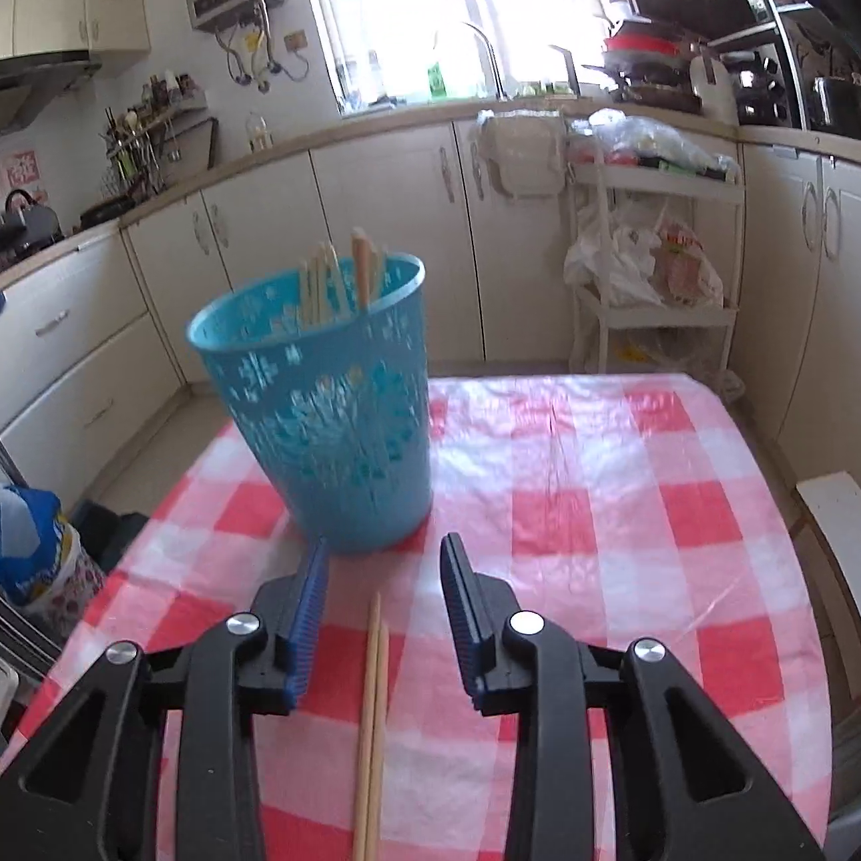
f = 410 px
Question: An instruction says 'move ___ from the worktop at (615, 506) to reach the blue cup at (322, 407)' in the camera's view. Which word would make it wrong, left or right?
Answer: right

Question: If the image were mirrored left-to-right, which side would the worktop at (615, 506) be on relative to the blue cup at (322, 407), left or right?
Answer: left

